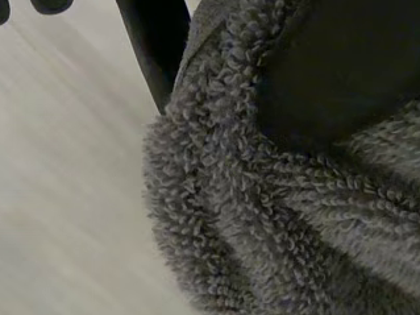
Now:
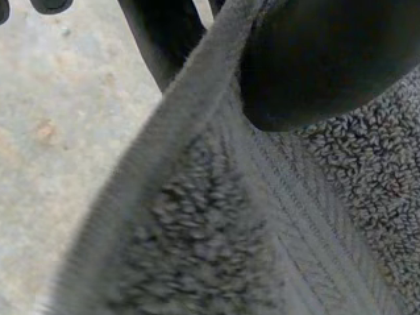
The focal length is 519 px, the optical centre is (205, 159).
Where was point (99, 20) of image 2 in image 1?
[34, 159]
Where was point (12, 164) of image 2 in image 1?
out of view
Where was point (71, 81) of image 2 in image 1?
out of view
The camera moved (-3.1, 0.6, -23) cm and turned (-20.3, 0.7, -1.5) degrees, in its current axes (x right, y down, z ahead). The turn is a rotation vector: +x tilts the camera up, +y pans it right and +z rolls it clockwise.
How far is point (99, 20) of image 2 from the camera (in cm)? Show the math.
Same point in image 1: (34, 159)
Lens distortion: small
With the camera's turn undone = (34, 159) rotated by (20.3, -0.7, 1.5) degrees = (18, -38)
Disparity in x = 18 - 99 = -81 px
Pixels from centre = 18 - 205 = -187 px
Depth = (focal length × move right - pixels from centre × move ahead) / disparity = (519 × (-3.1) - (-187) × (-23)) / (-81) = (-1608.9 - 4301) / (-81) = -5909.9 / (-81) = 73.0 cm
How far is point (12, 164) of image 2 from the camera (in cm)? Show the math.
Same point in image 1: out of view, so can't triangulate
Depth ≈ 70.6 cm
